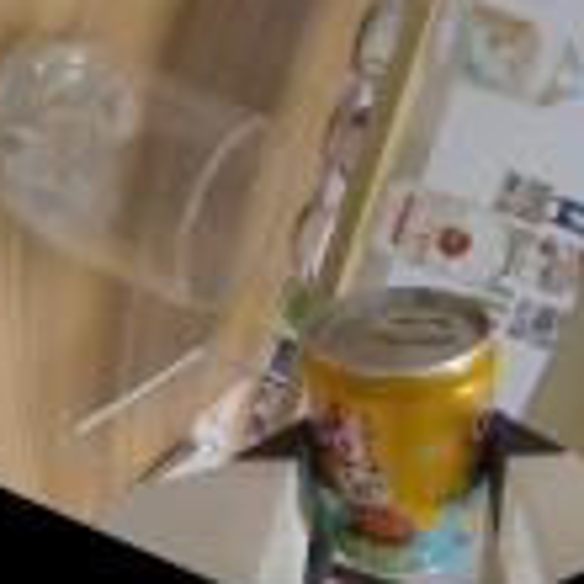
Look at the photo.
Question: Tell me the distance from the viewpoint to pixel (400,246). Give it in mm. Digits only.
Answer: 204

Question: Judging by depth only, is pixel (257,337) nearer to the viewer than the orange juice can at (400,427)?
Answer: No

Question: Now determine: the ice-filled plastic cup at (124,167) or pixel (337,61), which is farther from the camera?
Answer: pixel (337,61)

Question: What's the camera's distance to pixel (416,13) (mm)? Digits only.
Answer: 158

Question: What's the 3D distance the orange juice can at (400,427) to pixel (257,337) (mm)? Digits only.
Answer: 584

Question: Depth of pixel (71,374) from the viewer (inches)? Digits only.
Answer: 11.9

